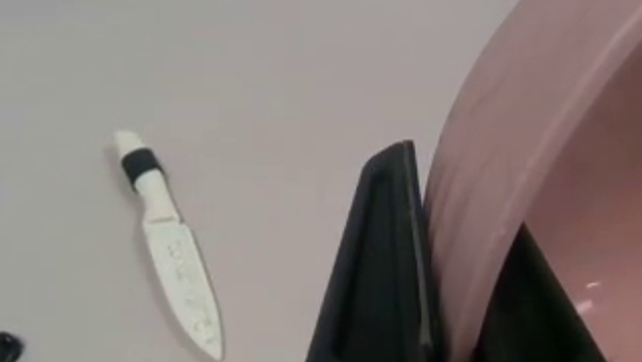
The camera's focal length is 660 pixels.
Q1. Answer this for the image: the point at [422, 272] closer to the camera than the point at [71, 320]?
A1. Yes.

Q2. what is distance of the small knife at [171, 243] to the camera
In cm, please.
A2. 39.6

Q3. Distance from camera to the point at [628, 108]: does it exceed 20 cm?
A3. No.

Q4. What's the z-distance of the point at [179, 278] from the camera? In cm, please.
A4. 38.0

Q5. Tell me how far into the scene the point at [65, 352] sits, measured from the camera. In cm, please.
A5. 35.5

